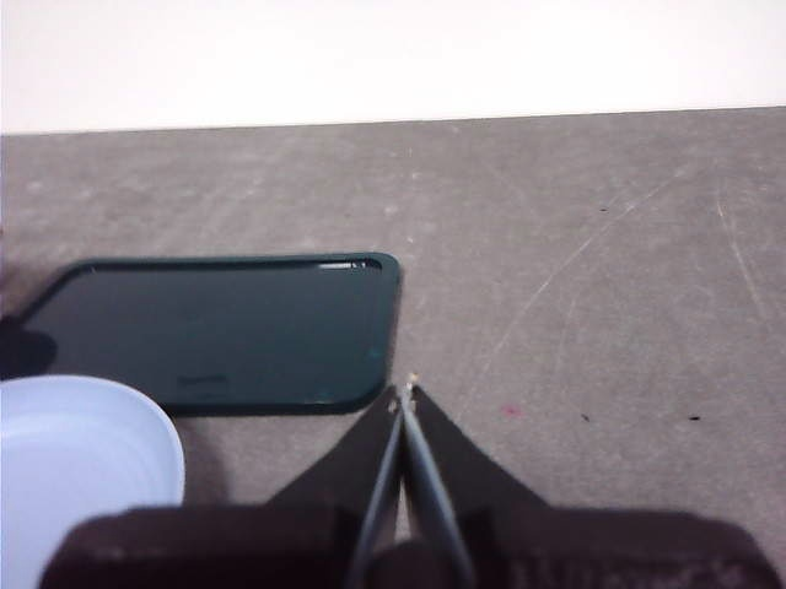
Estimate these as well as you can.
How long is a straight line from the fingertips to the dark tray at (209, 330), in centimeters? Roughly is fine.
The separation between the fingertips and the dark tray at (209, 330) measures 27 cm.

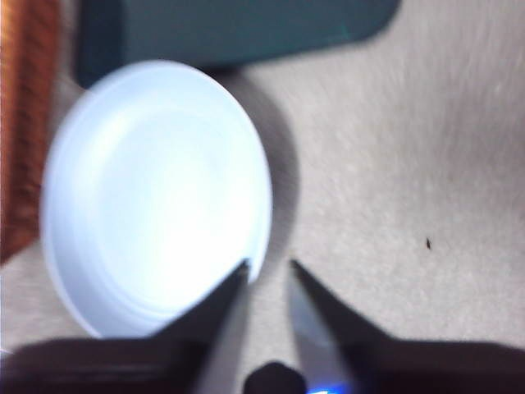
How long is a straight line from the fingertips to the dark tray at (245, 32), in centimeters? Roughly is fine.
The separation between the fingertips and the dark tray at (245, 32) measures 19 cm.

